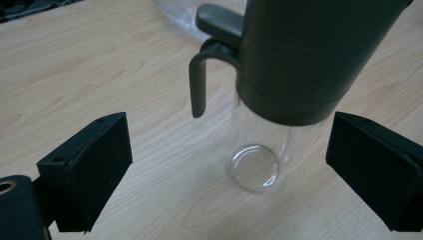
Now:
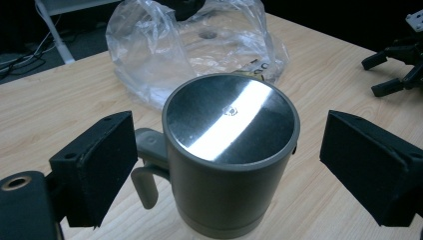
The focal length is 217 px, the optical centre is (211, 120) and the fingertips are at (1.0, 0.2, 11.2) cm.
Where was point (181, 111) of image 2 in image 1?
out of view
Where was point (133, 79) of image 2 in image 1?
[175, 4]
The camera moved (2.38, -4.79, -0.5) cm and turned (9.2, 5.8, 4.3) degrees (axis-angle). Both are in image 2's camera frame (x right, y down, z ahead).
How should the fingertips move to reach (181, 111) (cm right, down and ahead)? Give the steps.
In image 1: out of view, so can't triangulate
Depth ≈ 9.9 cm
Right of the camera = (x − centre x) × depth ÷ focal length = (181 − 211) × 9.9 ÷ 217 = -1.4 cm
Down from the camera = (y − centre y) × depth ÷ focal length = (111 − 120) × 9.9 ÷ 217 = -0.4 cm
Offset = (right, down, depth) − fingertips = (-1.4, -0.4, 9.9) − (1.0, 0.2, 11.2) = (-2.4, -0.6, -1.3) cm
Would the fingertips close on that exact spot? maybe
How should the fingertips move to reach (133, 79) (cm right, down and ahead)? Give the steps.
In image 1: (175, 4)
Lens distortion: small
Corrected for the turn = (175, 4) rotated by (-9.2, -5.8, -4.3) degrees = (148, 47)
Parallax in y = 47 − 79 = -32 px
Pixels from centre = 47 − 120 = -73 px
Depth = (focal length × move down − pixels from centre × move ahead) ÷ parallax = (217 × (-4.79) − (-73) × (-0.5)) ÷ (-32) = (-1039.43 − 36.5) ÷ (-32) = -1075.93 ÷ (-32) = 33.6 cm
Right of the camera ≈ -12.2 cm
Down from the camera ≈ -6.4 cm
Offset = (right, down, depth) − fingertips = (-12.2, -6.4, 33.6) − (1.0, 0.2, 11.2) = (-13.2, -6.6, 22.4) cm
Would the fingertips close on that exact spot? no
